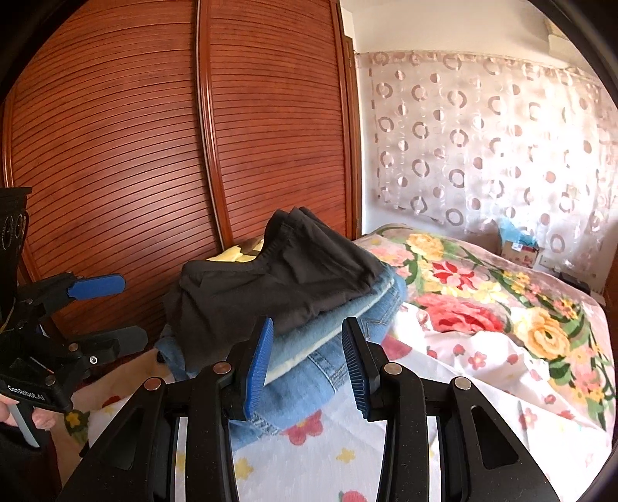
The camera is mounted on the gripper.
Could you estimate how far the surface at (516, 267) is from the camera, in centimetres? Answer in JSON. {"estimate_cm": 65.9}
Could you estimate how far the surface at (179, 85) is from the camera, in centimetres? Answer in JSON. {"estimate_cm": 55.9}
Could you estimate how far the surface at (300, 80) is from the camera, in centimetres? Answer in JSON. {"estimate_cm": 88.5}
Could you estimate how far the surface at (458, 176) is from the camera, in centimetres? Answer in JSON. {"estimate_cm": 109.0}
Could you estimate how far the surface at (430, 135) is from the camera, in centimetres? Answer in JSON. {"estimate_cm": 109.6}
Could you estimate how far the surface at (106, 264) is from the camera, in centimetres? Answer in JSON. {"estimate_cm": 58.8}
